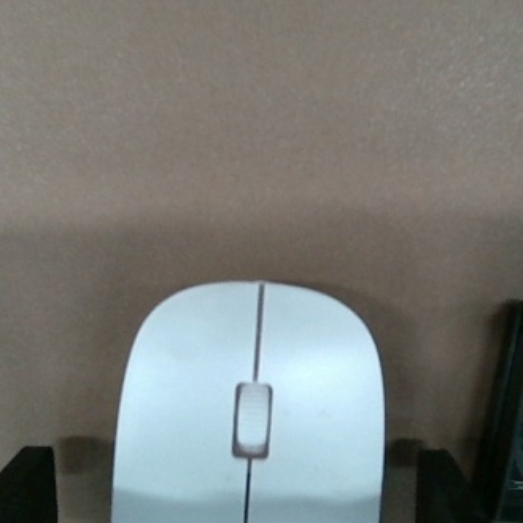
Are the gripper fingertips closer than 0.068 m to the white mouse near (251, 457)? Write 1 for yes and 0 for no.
1
